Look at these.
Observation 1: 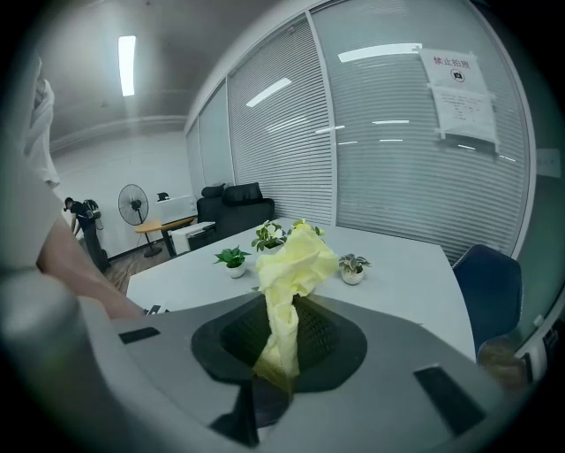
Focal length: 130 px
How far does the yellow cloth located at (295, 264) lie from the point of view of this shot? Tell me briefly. Approximately 0.10 metres.
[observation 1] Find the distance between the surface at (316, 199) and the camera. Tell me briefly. 0.84 metres.
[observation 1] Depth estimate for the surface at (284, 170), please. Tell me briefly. About 0.94 metres from the camera.
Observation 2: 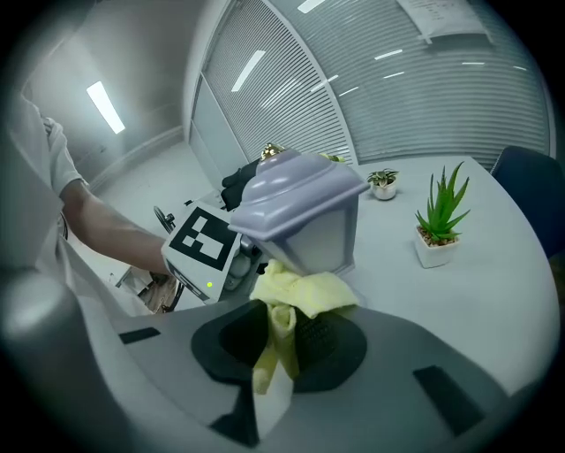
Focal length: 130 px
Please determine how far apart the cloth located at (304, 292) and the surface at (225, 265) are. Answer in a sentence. My estimate is 0.07 metres.
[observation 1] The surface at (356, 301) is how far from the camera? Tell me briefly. About 0.28 metres from the camera.
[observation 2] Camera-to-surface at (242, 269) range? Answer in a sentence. Its depth is about 0.14 metres.
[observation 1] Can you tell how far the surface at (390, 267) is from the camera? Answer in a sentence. I'd say 0.36 metres.
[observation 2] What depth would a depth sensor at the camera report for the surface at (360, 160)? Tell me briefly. Somewhere near 0.66 metres.
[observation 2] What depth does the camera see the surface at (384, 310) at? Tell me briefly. Maybe 0.12 metres.
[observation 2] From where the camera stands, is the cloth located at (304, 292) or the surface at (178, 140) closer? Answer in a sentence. The cloth located at (304, 292) is nearer the lens.
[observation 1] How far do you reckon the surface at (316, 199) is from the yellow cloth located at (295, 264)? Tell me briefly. Around 0.80 metres, point to point.
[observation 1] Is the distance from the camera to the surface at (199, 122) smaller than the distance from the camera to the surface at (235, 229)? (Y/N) N
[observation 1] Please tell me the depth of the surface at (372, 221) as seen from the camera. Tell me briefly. Approximately 0.64 metres.
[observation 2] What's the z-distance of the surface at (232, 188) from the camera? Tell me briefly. Estimated at 1.52 metres.
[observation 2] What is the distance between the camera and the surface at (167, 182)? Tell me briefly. Approximately 2.61 metres.
